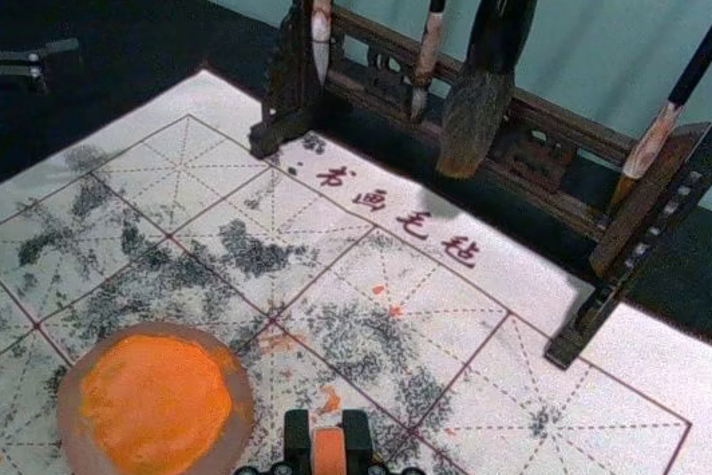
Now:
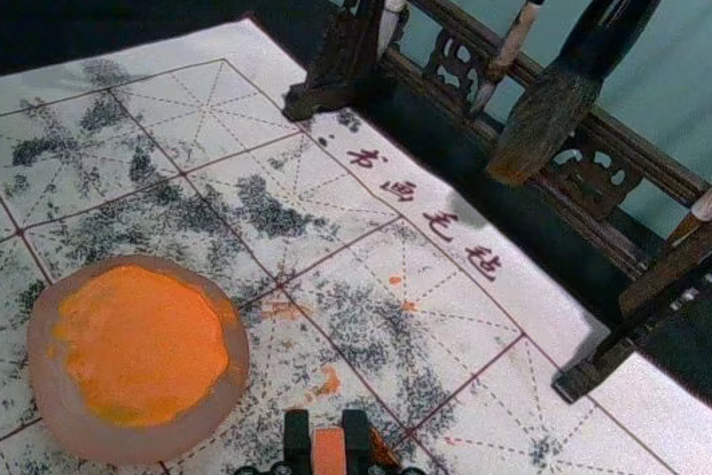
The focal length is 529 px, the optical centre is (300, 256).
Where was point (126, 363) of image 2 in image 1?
[144, 425]
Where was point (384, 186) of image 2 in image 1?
[356, 200]
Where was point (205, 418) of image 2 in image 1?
[220, 459]
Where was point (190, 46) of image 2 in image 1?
[156, 110]
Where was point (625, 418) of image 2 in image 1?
[621, 372]
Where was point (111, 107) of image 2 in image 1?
[96, 189]
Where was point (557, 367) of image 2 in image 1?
[547, 337]
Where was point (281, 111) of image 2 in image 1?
[249, 152]
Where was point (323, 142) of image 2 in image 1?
[292, 171]
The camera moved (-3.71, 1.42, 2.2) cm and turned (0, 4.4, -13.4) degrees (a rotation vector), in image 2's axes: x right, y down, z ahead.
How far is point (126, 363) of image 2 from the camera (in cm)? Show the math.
Match in image 1: (144, 425)
Lens distortion: small
With the camera's turn undone = (144, 425) rotated by (0, -4.4, 13.4) degrees = (63, 383)
Parallax in x = 63 - 126 = -63 px
Pixels from centre = 63 - 300 = -237 px
Depth = (focal length * move right - pixels from centre * move ahead) / parallax = (529 * (-3.71) - (-237) * 2.2) / (-63) = (-1962.59 - (-521.4)) / (-63) = -1441.19 / (-63) = 22.9 cm
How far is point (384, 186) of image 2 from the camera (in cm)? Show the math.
Match in image 1: (356, 200)
Lens distortion: small
With the camera's turn undone = (356, 200) rotated by (0, -4.4, 13.4) degrees = (327, 210)
Parallax in x = 327 - 384 = -57 px
Pixels from centre = 327 - 300 = 27 px
Depth = (focal length * move right - pixels from centre * move ahead) / parallax = (529 * (-3.71) - 27 * 2.2) / (-57) = (-1962.59 - 59.4) / (-57) = -2021.99 / (-57) = 35.5 cm
